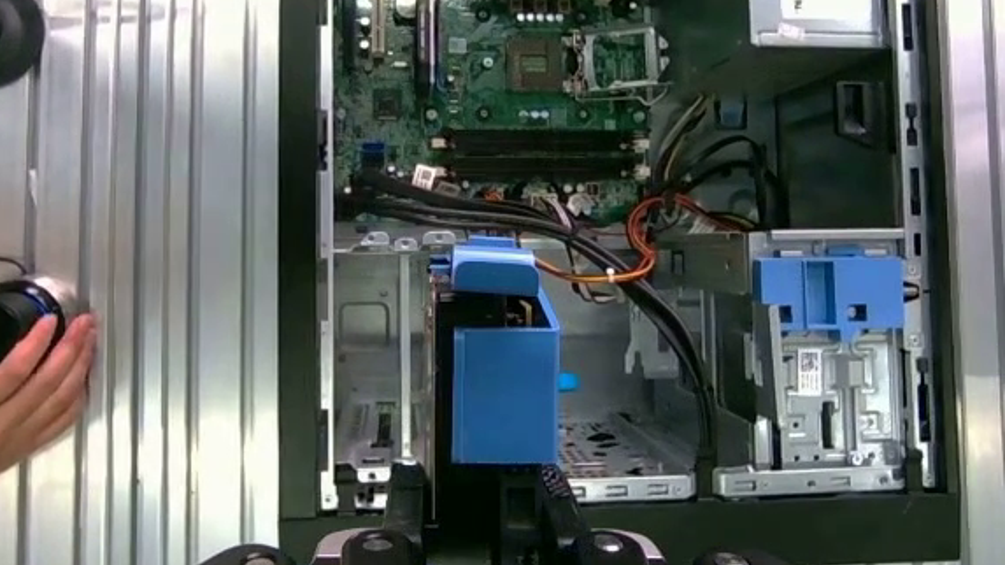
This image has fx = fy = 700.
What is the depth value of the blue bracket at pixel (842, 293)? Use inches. 14.5 inches
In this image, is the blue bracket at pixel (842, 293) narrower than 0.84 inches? no
